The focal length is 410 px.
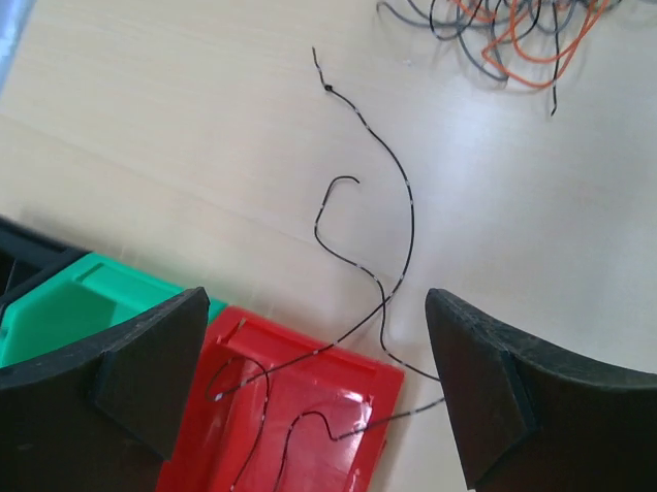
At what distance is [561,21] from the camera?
24.4cm

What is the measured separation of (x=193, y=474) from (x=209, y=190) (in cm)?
20.3

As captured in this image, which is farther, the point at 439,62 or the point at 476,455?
the point at 439,62

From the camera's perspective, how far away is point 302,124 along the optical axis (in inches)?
11.43

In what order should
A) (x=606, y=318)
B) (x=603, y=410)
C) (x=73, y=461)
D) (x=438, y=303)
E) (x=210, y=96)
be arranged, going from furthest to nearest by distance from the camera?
1. (x=210, y=96)
2. (x=606, y=318)
3. (x=438, y=303)
4. (x=73, y=461)
5. (x=603, y=410)

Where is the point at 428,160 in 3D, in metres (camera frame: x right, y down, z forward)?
(0.065, -0.055, 0.261)

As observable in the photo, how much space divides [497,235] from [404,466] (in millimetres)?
155

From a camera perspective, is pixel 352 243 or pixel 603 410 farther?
pixel 352 243

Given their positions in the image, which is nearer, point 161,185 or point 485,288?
point 485,288

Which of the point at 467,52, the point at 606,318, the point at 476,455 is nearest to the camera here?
the point at 476,455

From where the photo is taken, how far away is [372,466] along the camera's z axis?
7.95 inches

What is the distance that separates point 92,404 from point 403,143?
0.767ft

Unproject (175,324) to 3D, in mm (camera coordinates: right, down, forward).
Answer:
(-45, 23, 119)

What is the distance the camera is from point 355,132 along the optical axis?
0.911 ft

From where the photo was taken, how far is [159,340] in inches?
4.27

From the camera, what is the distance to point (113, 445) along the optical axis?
0.281ft

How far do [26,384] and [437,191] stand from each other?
0.233 metres

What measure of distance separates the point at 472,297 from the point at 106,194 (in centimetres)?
29.9

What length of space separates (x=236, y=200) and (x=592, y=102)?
0.239 metres

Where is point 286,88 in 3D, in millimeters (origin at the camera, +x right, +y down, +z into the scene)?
(-31, -116, 297)

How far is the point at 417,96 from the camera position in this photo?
26.7 cm

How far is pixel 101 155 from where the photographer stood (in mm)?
344

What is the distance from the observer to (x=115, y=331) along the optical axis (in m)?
0.100
